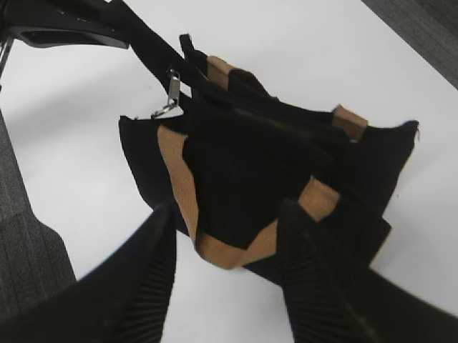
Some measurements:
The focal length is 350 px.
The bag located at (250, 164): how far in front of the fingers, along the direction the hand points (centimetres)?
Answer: 16.4
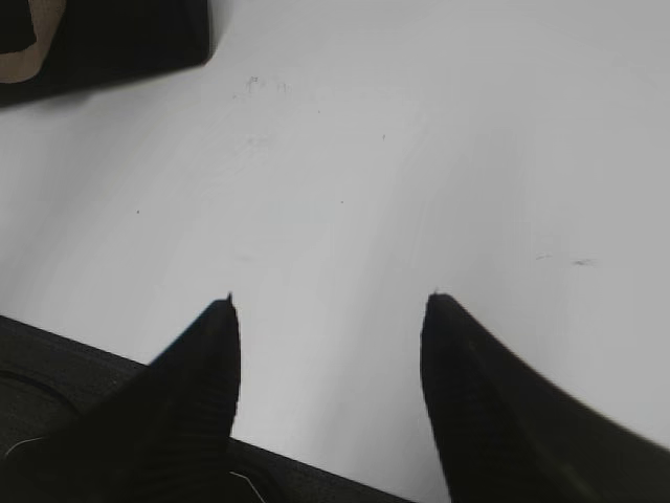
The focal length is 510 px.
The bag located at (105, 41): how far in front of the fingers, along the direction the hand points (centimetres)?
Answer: 32.0
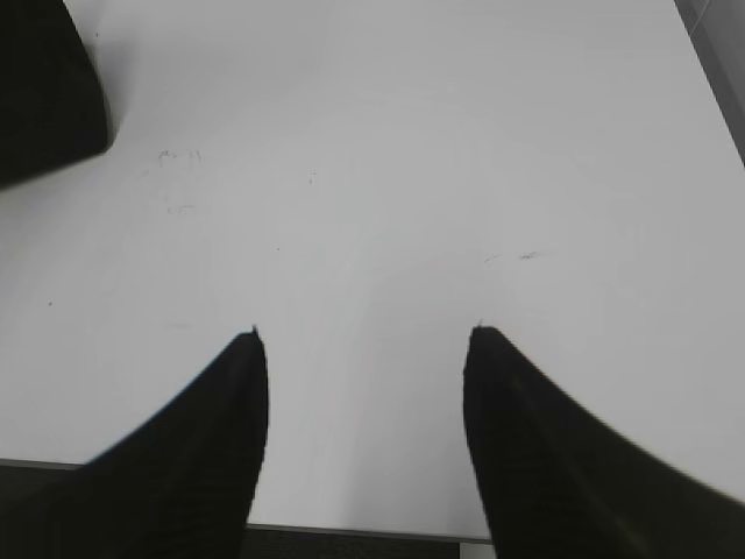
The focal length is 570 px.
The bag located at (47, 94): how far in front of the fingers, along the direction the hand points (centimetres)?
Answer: 32.4
